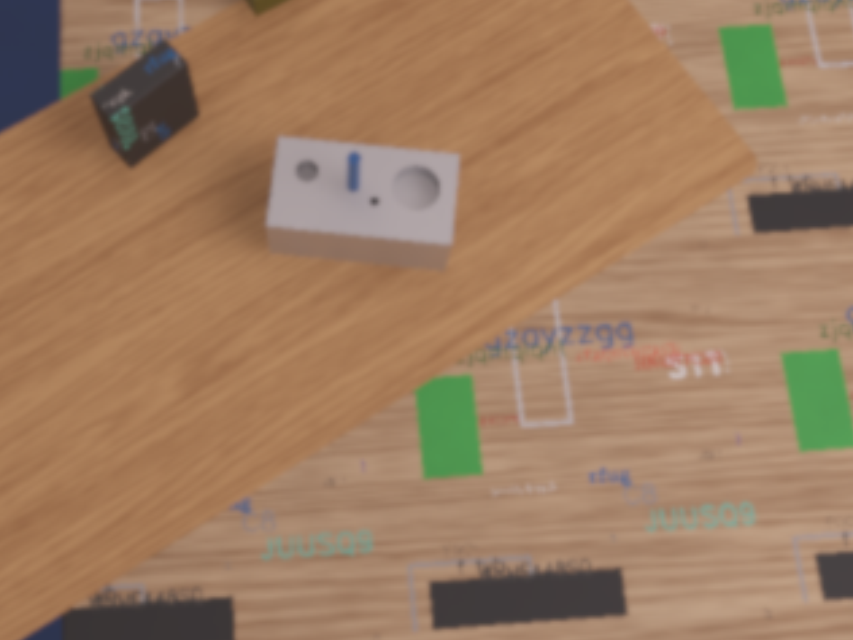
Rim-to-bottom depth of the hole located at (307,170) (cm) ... 1cm
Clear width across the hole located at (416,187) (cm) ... 3cm
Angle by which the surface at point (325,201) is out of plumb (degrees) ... 90°
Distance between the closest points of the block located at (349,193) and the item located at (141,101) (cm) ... 6cm
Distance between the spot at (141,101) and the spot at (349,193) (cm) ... 14cm
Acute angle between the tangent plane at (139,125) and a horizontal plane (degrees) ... 90°
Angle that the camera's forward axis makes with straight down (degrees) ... 17°
